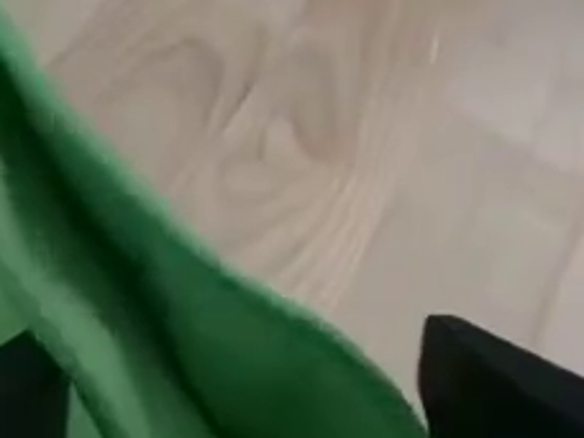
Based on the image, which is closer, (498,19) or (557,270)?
(557,270)

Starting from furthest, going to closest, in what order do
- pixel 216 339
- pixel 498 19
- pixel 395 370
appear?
1. pixel 498 19
2. pixel 395 370
3. pixel 216 339

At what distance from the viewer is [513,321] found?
0.221 meters

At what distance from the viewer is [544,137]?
25.5 centimetres

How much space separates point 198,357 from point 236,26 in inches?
5.61

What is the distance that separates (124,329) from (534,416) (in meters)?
0.051

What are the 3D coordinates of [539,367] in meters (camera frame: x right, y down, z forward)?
(0.026, 0.016, 0.094)

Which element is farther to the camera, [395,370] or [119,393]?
[395,370]

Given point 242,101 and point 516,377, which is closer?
point 516,377

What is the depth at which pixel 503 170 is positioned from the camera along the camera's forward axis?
243 mm

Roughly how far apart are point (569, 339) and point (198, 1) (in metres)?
0.134

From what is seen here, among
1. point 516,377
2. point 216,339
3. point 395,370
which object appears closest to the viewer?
point 516,377

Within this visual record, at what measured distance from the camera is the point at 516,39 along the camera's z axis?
27.0 centimetres

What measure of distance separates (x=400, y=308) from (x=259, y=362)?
0.345ft

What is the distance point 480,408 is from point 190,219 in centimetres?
11.9

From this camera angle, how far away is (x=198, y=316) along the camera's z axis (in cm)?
11.1

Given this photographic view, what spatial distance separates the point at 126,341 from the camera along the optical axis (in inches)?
4.20

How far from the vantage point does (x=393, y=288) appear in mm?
213

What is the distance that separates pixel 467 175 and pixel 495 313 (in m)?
0.040

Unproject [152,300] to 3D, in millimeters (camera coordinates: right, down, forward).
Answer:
(-19, 11, 112)

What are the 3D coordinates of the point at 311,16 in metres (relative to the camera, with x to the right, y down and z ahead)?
(0.005, -0.059, 0.247)

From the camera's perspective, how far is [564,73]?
10.66 inches

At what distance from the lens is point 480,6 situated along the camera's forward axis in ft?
0.893
